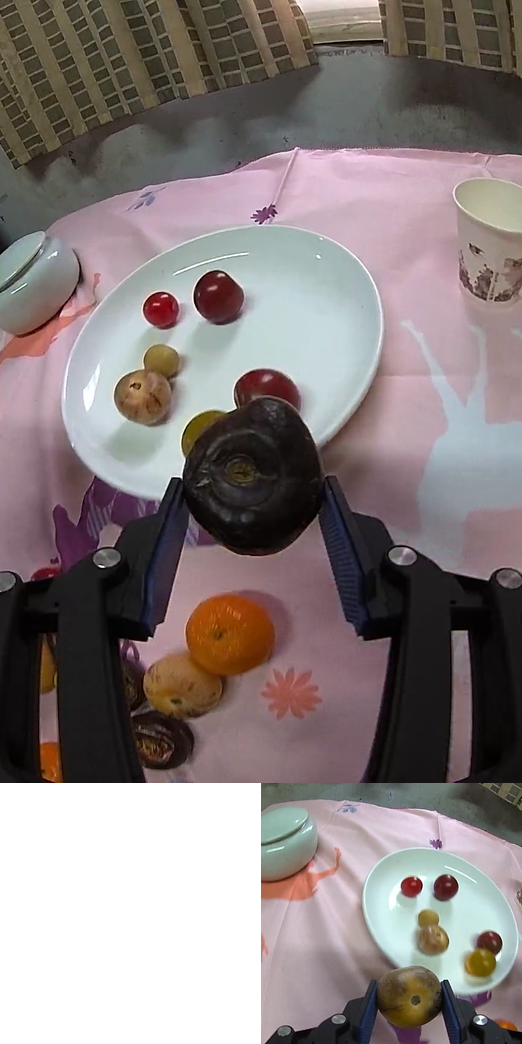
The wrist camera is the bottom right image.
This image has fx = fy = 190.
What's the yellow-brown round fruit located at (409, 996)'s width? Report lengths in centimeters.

3.7

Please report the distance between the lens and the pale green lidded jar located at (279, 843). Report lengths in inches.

7.5

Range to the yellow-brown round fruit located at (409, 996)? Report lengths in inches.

3.9

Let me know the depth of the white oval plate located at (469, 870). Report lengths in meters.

0.333

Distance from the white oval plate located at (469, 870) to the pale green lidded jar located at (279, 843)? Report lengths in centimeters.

33.0

